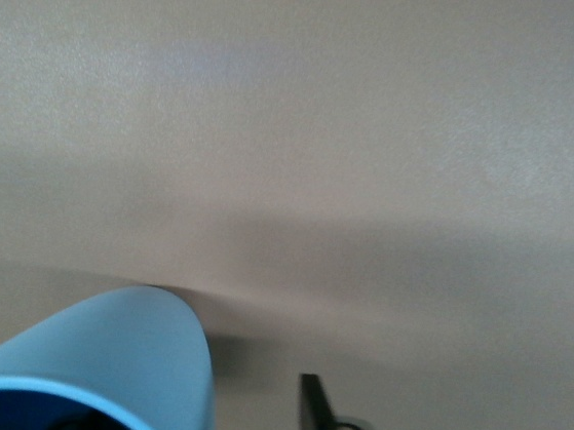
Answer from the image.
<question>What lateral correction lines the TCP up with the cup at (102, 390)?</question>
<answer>Left by 1.9 centimeters</answer>
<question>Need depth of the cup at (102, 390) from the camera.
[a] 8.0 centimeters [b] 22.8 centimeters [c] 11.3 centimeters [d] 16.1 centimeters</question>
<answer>[a]</answer>
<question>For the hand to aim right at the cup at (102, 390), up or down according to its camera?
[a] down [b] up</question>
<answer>[b]</answer>
